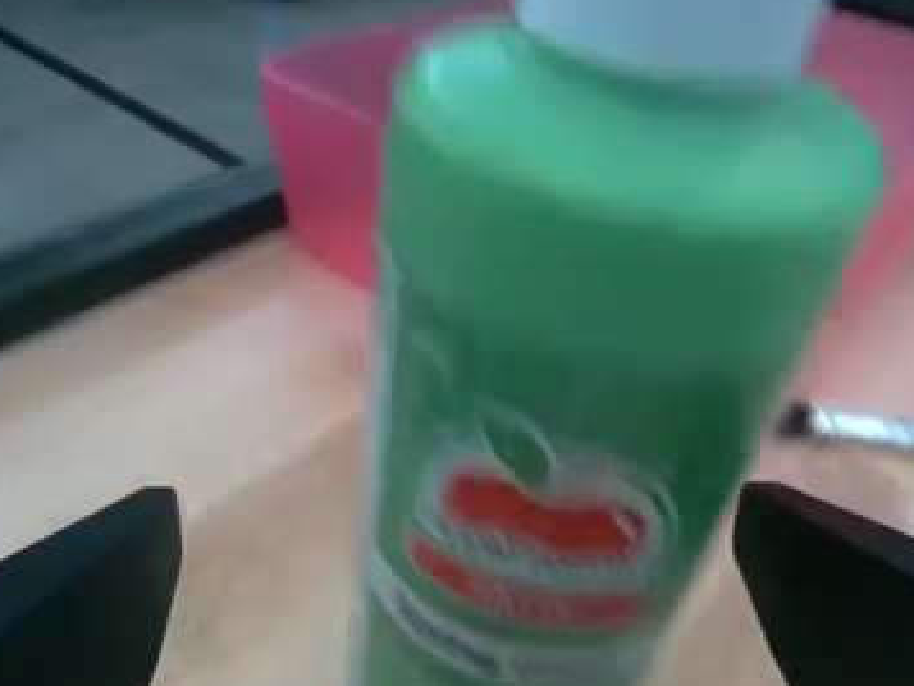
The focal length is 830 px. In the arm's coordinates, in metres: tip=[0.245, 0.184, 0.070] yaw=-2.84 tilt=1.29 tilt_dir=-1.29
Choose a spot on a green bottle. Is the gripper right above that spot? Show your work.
Green bottle: at (633, 172)
Spot straight below the gripper: (473, 514)
Offset right in the picture ≈ 0.008 m
Offset up in the picture ≈ -0.011 m (measured parallel to the ground, though from here the point appears above the landing spot)
Picture right, in the arm's axes = (cos(yaw), sin(yaw)) = (cos(-2.84), sin(-2.84)) = (-0.955, -0.297)
Picture up, in the arm's axes = (-sin(yaw), cos(yaw)) = (0.297, -0.955)
Move = offset right · picture right + offset up · picture up = 0.008 · (-0.955, -0.297) + (-0.011) · (0.297, -0.955) = (-0.011, 0.008) m
Target = tip + move = (0.245, 0.184) + (-0.011, 0.008) = (0.234, 0.192) m
Distance to move = √((-0.011)² + 0.008²) = 0.014 m
Lined up (within 0.02 m)? 0.014 < 0.02, so yes
